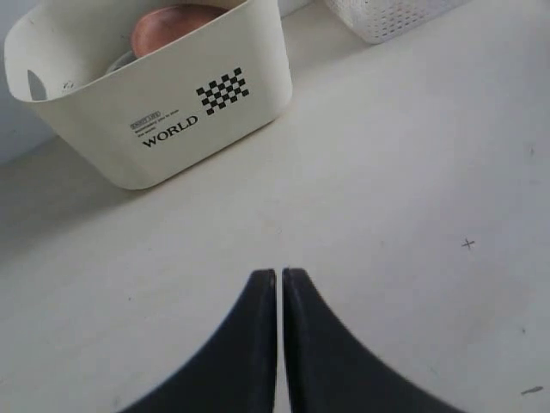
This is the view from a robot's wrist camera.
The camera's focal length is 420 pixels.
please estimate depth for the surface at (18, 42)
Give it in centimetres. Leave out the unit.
41.7

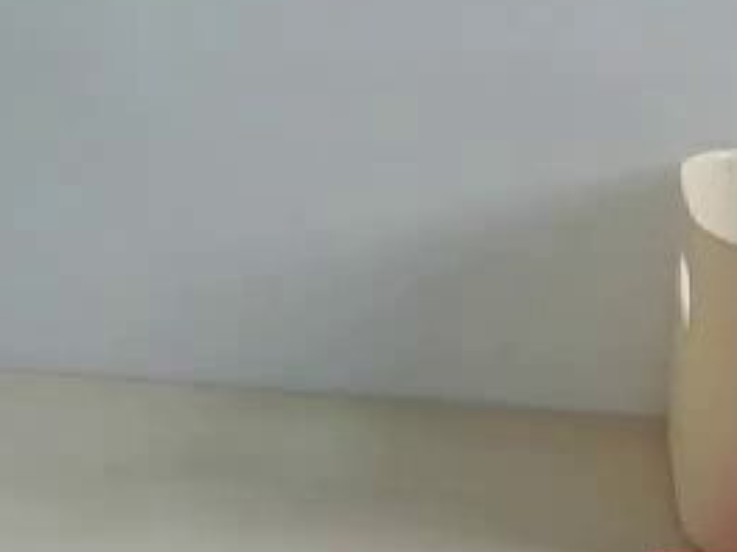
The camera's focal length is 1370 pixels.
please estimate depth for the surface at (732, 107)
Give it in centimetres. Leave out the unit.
61.1

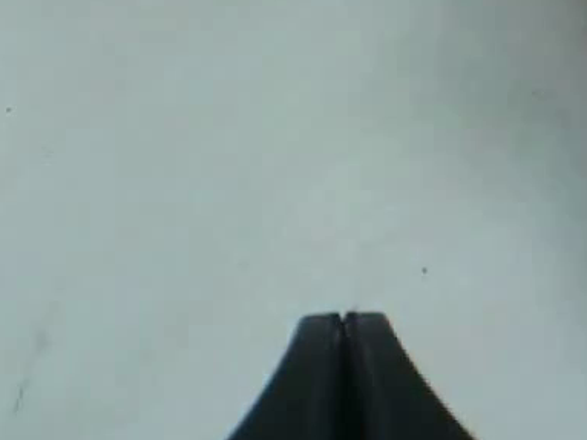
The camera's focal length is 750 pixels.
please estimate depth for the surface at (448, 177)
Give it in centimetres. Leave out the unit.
19.9

